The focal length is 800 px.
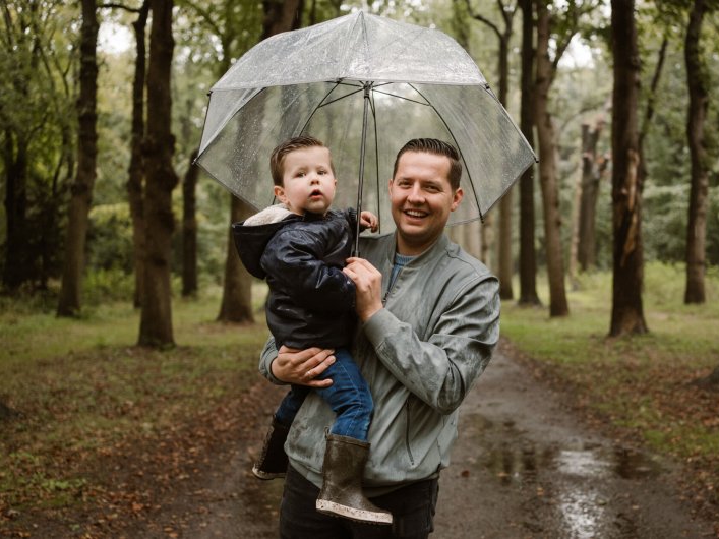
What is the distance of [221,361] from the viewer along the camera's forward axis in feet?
45.2

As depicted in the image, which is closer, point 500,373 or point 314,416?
point 314,416

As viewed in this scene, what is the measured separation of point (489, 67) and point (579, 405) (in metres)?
28.9

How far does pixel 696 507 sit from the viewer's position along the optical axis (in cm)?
629

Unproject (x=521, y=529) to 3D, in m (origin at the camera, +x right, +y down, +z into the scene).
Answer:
(1.22, 1.97, 6.03)

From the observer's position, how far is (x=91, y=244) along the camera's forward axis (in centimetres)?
3362

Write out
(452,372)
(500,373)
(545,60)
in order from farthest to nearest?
(545,60) → (500,373) → (452,372)

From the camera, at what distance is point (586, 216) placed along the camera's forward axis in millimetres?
39731

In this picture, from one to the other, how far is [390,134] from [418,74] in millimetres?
1006

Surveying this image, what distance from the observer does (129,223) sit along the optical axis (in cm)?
3491

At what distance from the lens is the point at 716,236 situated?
3752 cm

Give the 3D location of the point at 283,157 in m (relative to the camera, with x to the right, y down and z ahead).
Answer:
(-0.30, -0.45, 3.20)

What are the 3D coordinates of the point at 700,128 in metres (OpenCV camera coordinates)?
(9.66, -3.99, 22.52)

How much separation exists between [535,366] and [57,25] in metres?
16.2

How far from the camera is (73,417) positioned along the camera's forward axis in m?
9.11

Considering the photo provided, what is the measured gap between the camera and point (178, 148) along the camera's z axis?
32276 mm

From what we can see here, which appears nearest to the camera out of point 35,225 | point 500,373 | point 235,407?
point 235,407

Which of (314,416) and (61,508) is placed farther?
(61,508)

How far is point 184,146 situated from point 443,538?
96.3 ft

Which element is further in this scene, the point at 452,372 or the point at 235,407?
the point at 235,407

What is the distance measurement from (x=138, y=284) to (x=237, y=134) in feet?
67.1

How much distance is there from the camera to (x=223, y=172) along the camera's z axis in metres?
3.94

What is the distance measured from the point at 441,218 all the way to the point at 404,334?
0.51 m
